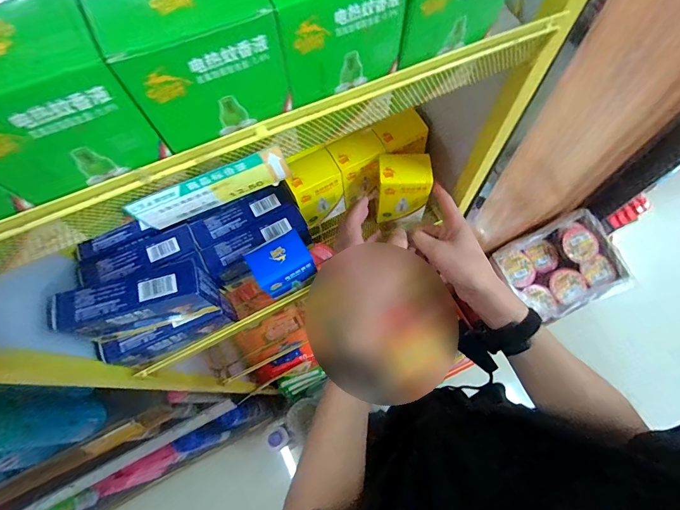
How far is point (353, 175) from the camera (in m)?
0.492
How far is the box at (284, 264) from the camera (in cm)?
45.2
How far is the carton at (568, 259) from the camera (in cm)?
96.0
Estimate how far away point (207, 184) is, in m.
0.220
